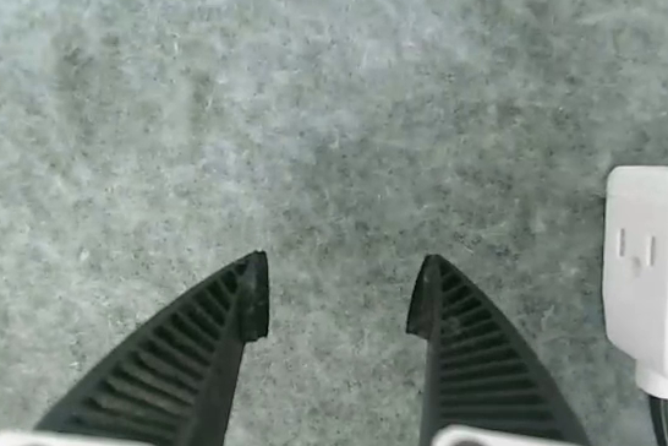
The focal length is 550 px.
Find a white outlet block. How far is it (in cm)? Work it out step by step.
Location: (651, 270)
Edges: (647, 166), (647, 393)
Apparent span = 393 - 166 = 227 px
Physical span ≈ 5.7 cm
Depth = focal length · physical span / apparent span = 550 · 5.7 / 227 = 13.8 cm
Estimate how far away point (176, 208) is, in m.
0.151
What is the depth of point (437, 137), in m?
0.152
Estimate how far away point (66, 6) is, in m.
0.148
